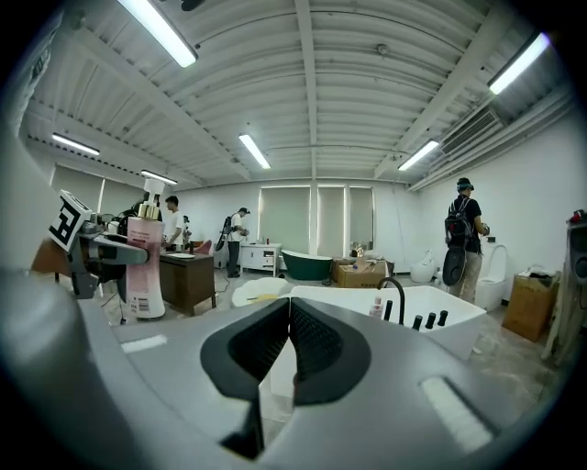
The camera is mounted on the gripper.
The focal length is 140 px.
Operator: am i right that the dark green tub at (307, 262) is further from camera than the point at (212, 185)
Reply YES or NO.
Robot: NO
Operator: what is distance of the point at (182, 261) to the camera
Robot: around 129 cm
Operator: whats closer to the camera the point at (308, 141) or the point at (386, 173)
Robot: the point at (308, 141)
